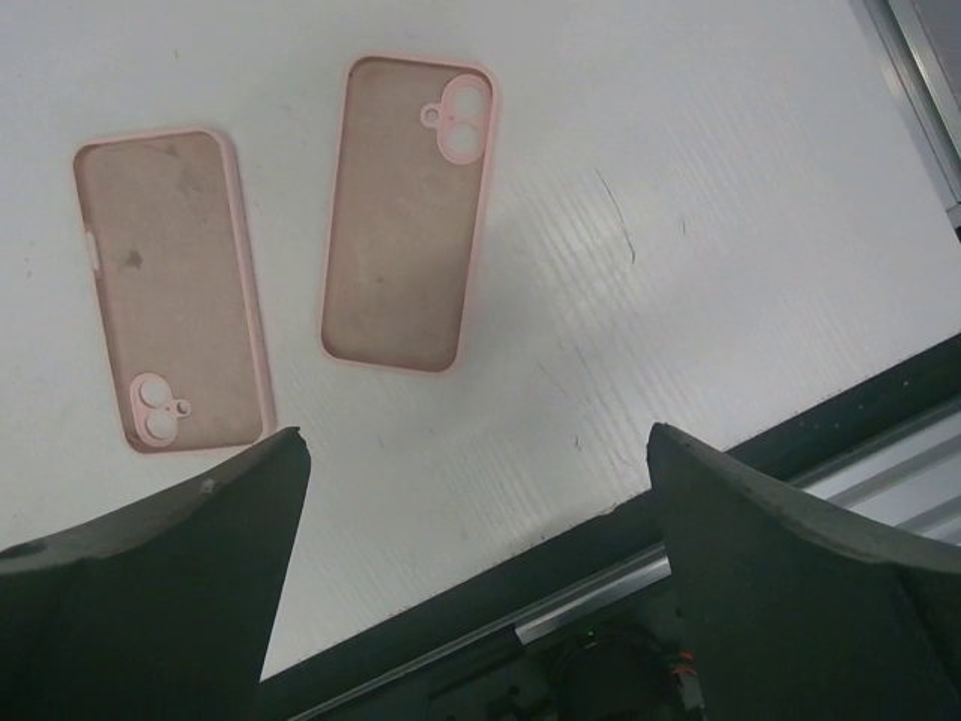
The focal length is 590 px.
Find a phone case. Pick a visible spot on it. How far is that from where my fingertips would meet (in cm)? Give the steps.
Where the fingertips would meet: at (476, 437), depth: about 14.9 cm
Phone case: at (161, 206), depth: about 30.0 cm
Ahead = object depth - fingertip depth = 30.0 - 14.9 = 15.1 cm
Right of the fingertips: about -16.4 cm
Down from the fingertips: about -10.1 cm
Total distance = sqrt(ahead^2 + right^2 + down^2) = sqrt(15.1^2 + (-16.4)^2 + (-10.1)^2) = 24.5 cm
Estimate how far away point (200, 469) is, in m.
0.319
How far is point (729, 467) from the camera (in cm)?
10.9
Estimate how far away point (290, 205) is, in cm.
29.6
